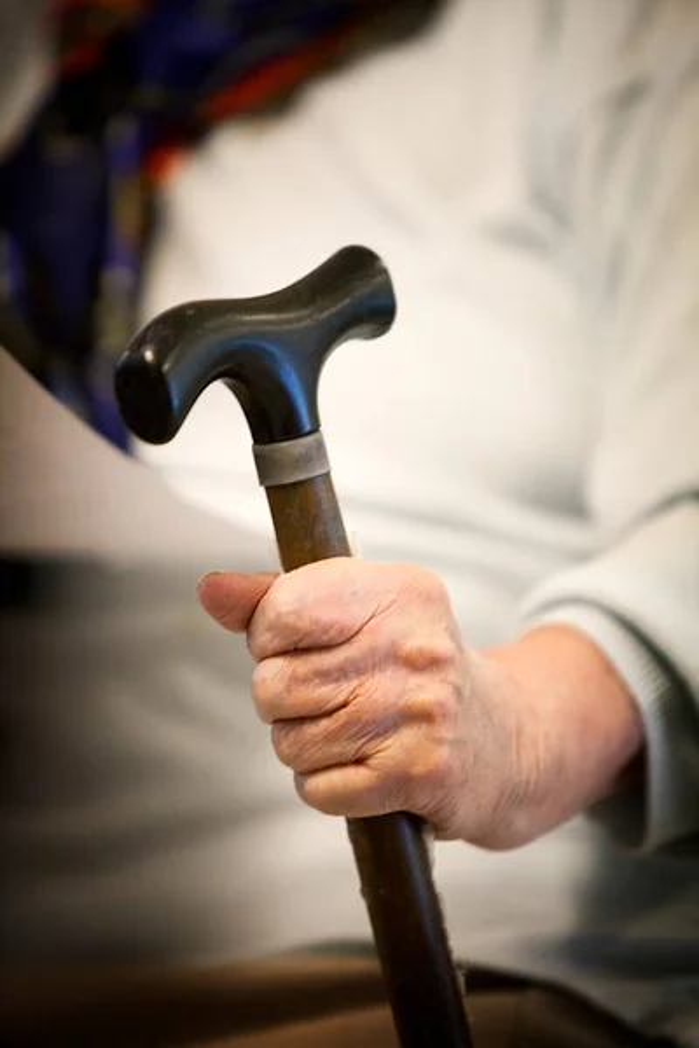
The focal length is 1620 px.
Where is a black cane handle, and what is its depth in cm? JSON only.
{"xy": [256, 351], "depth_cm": 57.1}
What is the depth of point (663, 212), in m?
0.833
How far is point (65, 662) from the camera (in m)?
0.840
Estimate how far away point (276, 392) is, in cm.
58.1
